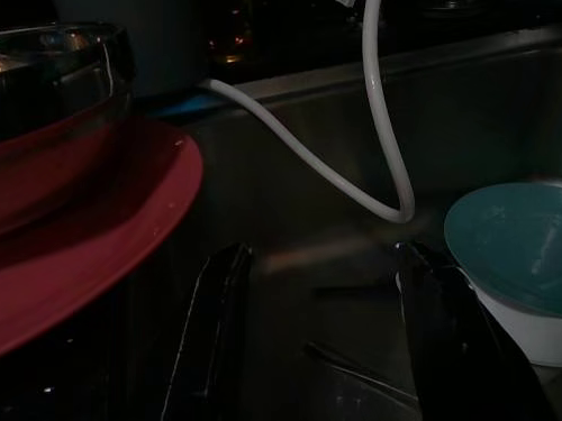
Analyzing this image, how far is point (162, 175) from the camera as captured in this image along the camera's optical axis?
218mm

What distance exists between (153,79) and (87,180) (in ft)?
0.563

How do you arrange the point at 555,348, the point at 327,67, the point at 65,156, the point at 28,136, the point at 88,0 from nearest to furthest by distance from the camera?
the point at 28,136, the point at 65,156, the point at 88,0, the point at 555,348, the point at 327,67

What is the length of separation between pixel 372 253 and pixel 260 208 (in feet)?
0.450

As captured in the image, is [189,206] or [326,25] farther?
[326,25]

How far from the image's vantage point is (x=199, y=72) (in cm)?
38.4

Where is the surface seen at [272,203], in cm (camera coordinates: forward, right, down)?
(45.7, -0.9, -0.7)

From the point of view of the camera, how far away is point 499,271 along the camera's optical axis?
1.473 feet

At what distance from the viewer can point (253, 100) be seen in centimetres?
40.5

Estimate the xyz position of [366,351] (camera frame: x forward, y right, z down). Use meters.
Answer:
(0.407, 0.076, 0.125)

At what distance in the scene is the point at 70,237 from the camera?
19.3cm

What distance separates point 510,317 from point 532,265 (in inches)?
3.06

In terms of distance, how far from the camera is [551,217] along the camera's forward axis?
497 millimetres

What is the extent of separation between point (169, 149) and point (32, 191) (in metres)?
0.068

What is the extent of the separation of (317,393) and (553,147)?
0.378 meters

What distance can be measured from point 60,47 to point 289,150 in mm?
230

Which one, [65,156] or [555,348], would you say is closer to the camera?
[65,156]

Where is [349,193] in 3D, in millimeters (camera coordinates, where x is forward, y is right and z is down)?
(414, 61, -15)

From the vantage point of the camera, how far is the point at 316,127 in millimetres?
432

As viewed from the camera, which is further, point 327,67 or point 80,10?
point 327,67

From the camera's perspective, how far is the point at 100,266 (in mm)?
175

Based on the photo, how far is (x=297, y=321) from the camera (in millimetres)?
435

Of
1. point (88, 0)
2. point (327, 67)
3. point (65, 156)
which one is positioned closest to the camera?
point (65, 156)
